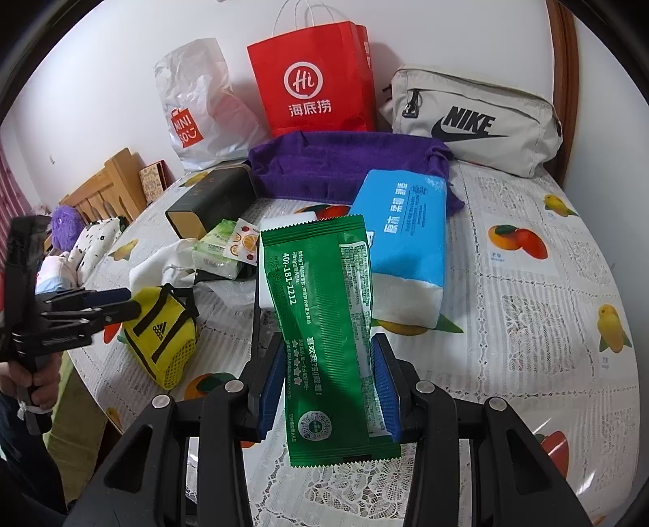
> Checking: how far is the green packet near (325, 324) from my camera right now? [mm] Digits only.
110
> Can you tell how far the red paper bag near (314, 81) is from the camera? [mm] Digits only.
379
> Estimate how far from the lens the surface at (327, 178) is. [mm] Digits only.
303
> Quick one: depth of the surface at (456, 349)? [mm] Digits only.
170
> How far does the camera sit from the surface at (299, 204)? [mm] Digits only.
337
